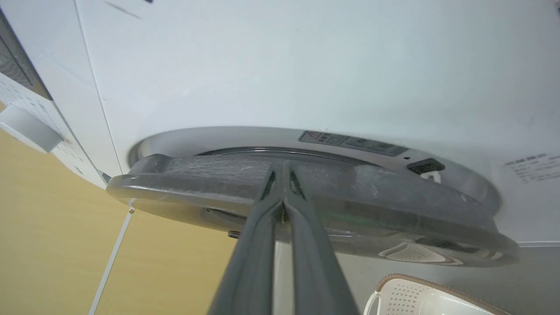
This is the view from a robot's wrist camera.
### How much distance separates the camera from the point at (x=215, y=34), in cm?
9.2 centimetres

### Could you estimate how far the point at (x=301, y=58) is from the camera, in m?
0.095 metres

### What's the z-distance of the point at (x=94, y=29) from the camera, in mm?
100 millimetres

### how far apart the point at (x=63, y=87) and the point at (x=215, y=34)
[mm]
136 millimetres

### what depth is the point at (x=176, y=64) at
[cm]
11.1 centimetres

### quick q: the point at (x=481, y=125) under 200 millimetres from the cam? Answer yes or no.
yes

